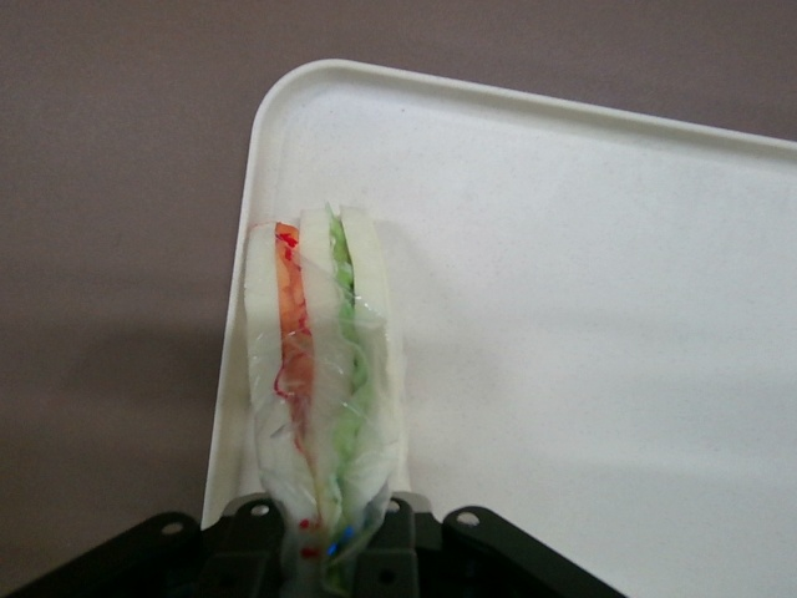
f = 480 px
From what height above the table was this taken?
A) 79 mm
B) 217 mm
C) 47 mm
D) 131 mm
B
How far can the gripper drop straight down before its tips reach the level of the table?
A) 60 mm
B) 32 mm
A
